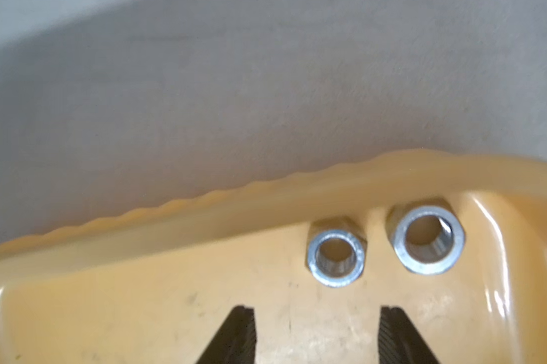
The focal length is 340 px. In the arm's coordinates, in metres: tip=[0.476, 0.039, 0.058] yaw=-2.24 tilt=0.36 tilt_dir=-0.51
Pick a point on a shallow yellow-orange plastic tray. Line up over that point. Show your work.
Shallow yellow-orange plastic tray: pixel (107, 289)
Where the gripper would land: (323, 281)
Error right in the image ≈ -0.091 m
Error up in the image ≈ -0.014 m
Image right, in the arm's axes = (cos(yaw), sin(yaw)) = (cos(-2.24), sin(-2.24)) = (-0.620, -0.784)
Image up, in the arm's axes = (-sin(yaw), cos(yaw)) = (0.784, -0.620)
Move = error right * image right + error up * image up = -0.091 * (-0.620, -0.784) + (-0.014) * (0.784, -0.620) = (0.045, 0.080) m
Target = tip + move = (0.476, 0.039) + (0.045, 0.080) = (0.521, 0.119) m
Distance to move = sqrt(0.045^2 + 0.080^2) = 0.092 m
Lined up to begin with (within 0.02 m)? 0.092 >= 0.02, so no
